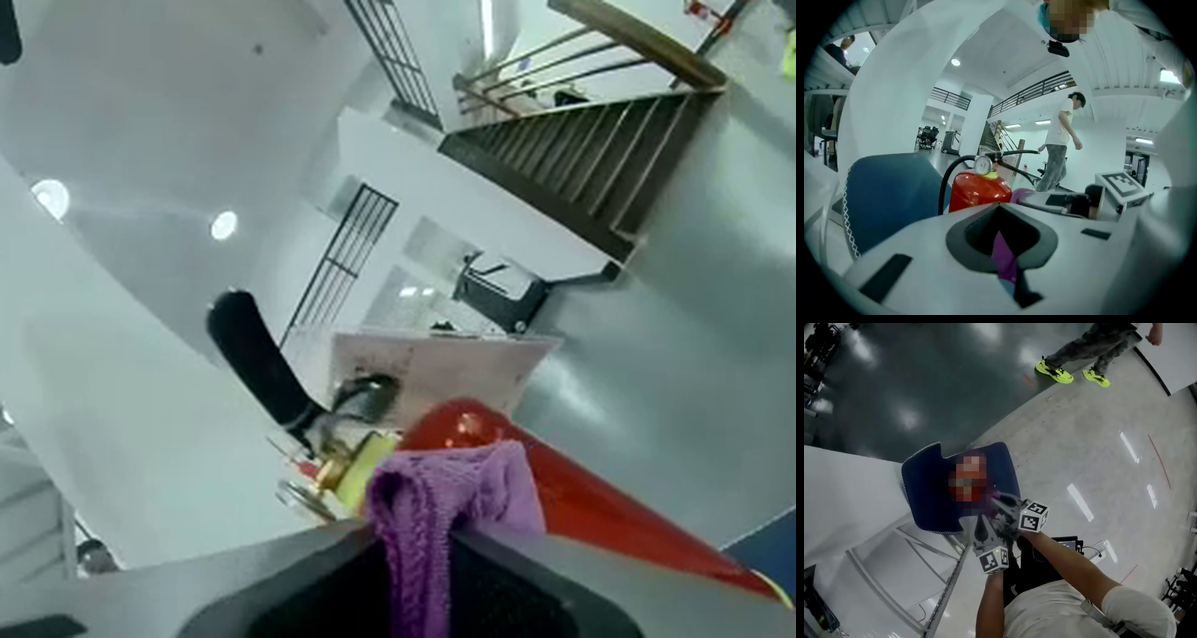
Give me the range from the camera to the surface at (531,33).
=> The photo places the surface at (531,33) at a depth of 3.50m.
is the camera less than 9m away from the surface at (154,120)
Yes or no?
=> yes
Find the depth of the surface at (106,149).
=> The surface at (106,149) lies at roughly 3.68m from the camera.
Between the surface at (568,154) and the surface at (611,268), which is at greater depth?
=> Between the surface at (568,154) and the surface at (611,268), the greater distance from the camera belongs to the surface at (568,154).
